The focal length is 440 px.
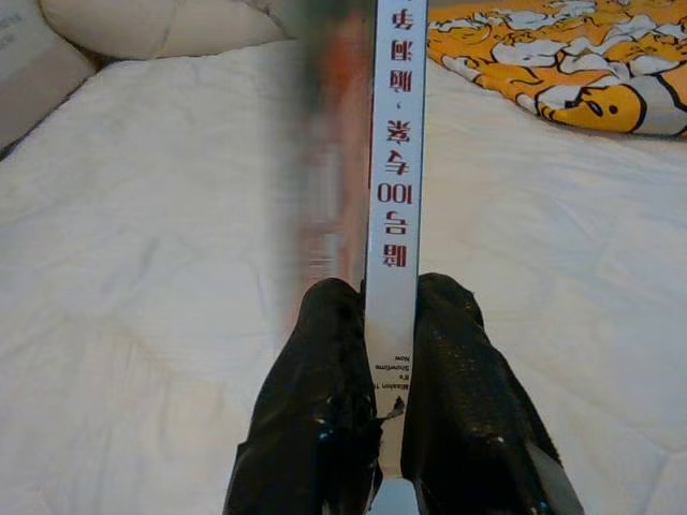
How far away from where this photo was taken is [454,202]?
43.2 centimetres

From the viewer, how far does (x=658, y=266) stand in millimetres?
342

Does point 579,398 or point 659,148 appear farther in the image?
point 659,148

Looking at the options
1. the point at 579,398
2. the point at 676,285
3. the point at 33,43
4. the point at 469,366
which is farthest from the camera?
the point at 33,43

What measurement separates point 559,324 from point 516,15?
0.98 meters

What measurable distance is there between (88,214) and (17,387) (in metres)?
0.23

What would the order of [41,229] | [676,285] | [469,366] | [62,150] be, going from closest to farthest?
[469,366]
[676,285]
[41,229]
[62,150]

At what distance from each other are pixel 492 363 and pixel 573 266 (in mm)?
327

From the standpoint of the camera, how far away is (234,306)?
1.104ft

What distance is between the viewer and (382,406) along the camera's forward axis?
76 millimetres

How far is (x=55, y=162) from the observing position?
0.58 m

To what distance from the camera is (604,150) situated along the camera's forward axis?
48.3 cm

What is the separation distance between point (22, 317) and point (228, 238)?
0.17m

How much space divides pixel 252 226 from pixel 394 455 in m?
0.37

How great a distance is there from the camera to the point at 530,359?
28.6 centimetres

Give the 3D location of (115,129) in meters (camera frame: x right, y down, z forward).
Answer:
(-0.349, -0.195, 0.669)

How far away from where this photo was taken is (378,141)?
0.255 ft

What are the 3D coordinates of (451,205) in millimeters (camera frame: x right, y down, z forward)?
(107, -49, 428)

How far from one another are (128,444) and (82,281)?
177 mm

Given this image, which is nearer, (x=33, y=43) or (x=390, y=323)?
(x=390, y=323)

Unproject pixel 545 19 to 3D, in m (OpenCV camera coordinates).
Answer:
(0.452, -0.523, 0.960)

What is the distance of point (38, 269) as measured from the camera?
1.280 feet

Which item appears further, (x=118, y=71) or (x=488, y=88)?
(x=118, y=71)
